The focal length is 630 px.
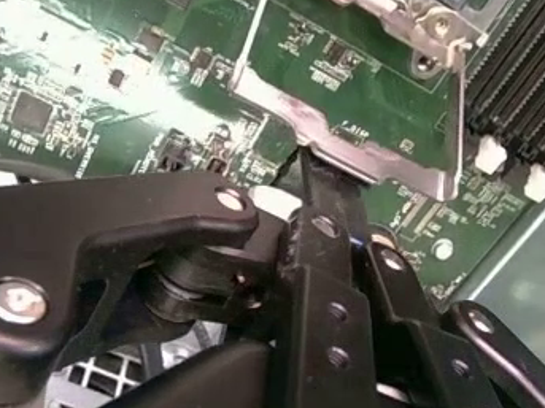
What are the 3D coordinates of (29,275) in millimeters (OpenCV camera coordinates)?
(-28, 8, 73)

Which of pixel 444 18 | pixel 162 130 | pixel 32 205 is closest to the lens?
pixel 32 205

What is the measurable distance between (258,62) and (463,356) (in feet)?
0.403

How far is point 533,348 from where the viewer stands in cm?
19.3

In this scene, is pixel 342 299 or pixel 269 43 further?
pixel 269 43

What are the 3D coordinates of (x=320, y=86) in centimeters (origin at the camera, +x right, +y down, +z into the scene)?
(1.5, -3.7, 19.9)

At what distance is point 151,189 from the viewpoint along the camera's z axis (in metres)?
0.104

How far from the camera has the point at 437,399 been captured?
0.278ft

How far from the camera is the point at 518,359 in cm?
11.1

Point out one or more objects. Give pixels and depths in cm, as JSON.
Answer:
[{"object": "green circuit board", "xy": [89, 50], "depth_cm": 19.1}]

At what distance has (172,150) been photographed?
207mm

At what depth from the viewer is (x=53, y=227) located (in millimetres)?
83

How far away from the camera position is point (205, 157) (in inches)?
8.23

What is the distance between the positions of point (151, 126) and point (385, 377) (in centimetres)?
12.8

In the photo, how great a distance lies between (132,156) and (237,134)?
3.5cm

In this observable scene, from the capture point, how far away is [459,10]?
0.605ft

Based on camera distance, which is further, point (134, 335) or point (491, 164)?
point (491, 164)

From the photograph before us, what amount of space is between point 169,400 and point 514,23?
0.165 m
